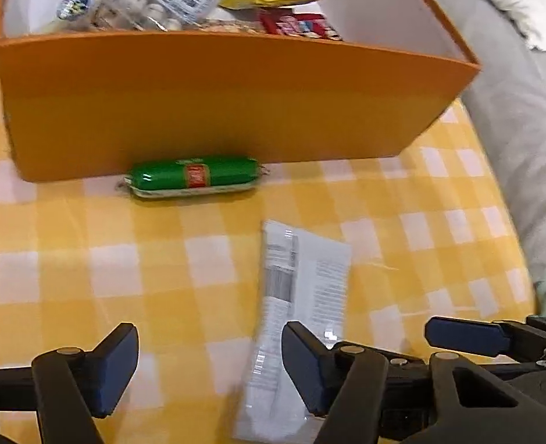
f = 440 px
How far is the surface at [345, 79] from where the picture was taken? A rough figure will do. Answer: Around 24 centimetres.
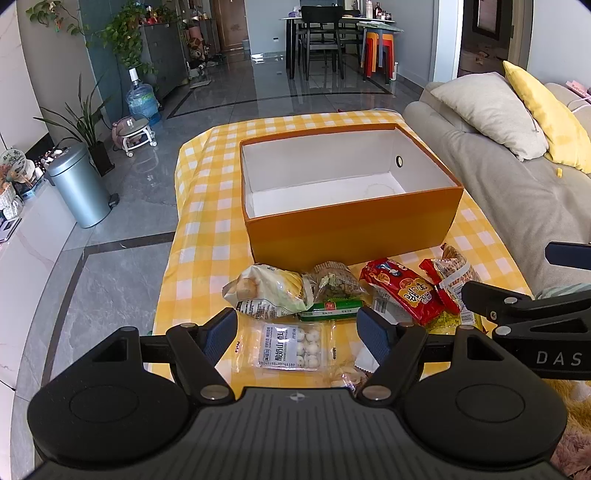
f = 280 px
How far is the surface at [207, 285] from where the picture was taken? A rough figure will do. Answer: Around 38 centimetres.
